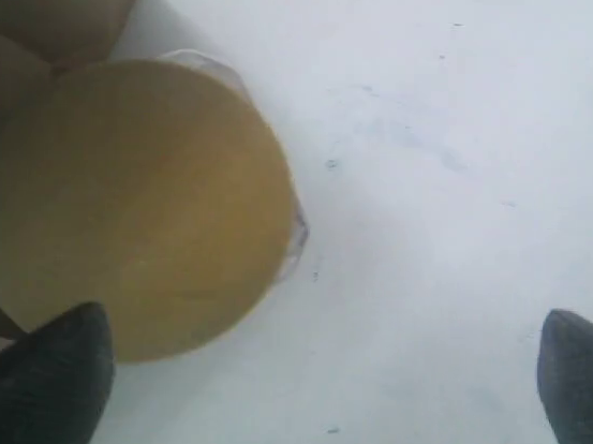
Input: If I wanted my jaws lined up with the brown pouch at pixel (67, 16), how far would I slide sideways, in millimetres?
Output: 105 millimetres left to line up with the brown pouch at pixel (67, 16).
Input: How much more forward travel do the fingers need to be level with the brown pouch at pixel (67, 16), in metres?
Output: 0.133 metres ahead.
